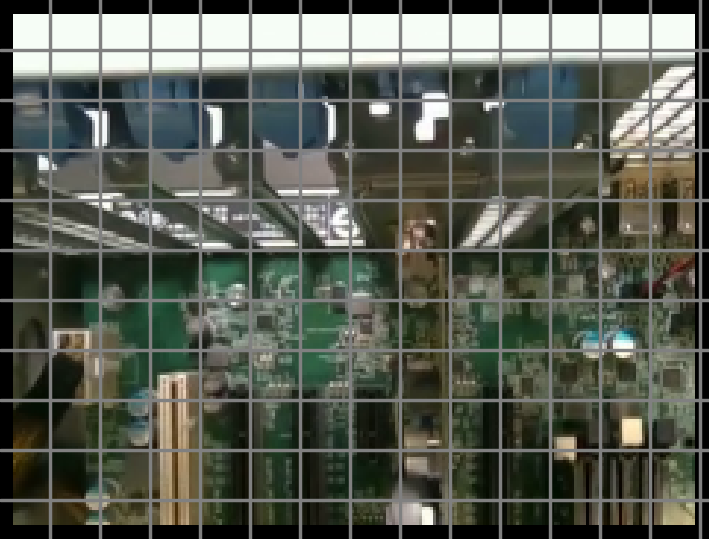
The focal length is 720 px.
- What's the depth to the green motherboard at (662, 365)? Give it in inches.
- 9.0 inches
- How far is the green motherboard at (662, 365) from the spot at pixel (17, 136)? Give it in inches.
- 7.7 inches
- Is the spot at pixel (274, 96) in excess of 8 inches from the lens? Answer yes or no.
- no
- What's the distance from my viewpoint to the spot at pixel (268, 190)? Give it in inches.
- 5.4 inches
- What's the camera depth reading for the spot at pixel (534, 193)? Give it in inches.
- 5.5 inches
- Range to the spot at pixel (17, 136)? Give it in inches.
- 4.8 inches
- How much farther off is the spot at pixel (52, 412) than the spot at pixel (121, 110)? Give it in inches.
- 1.9 inches
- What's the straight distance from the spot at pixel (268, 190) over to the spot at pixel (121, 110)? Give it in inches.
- 1.1 inches
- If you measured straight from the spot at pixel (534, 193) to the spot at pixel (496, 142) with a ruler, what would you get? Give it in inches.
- 0.7 inches
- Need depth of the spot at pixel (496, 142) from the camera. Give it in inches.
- 5.0 inches
